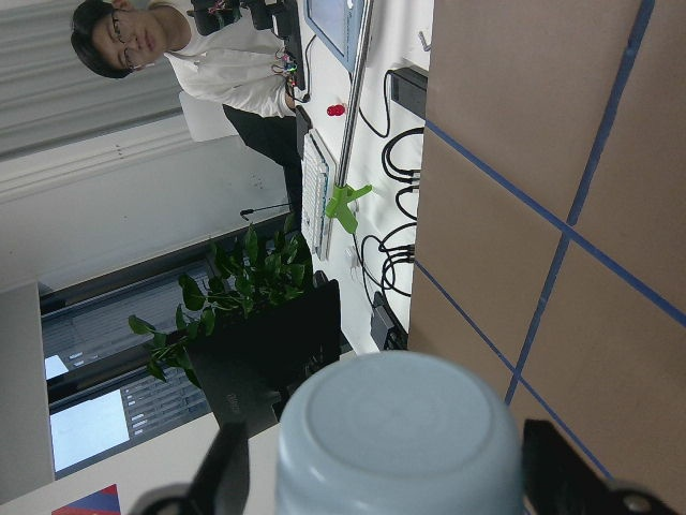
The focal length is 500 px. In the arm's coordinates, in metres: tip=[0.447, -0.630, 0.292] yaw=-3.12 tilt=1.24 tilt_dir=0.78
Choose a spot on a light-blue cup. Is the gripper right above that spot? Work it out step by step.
Light-blue cup: pixel (393, 431)
Where the gripper would land: right of the picture
Error right in the picture ≈ 0.014 m (measured parallel to the ground, though from here the point appears left of the landing spot)
Error up in the picture ≈ 0.043 m
Picture right, in the arm's axes = (cos(yaw), sin(yaw)) = (cos(-3.12), sin(-3.12)) = (-1.000, -0.022)
Picture up, in the arm's axes = (-sin(yaw), cos(yaw)) = (0.022, -1.000)
Move = error right × picture right + error up × picture up = 0.014 × (-1.000, -0.022) + 0.043 × (0.022, -1.000) = (-0.013, -0.043) m
Target = tip + move = (0.447, -0.630) + (-0.013, -0.043) = (0.434, -0.673) m
Distance to move = √((-0.013)² + (-0.043)²) = 0.045 m
Lined up (within 0.02 m)? 0.045 ≥ 0.02, so no
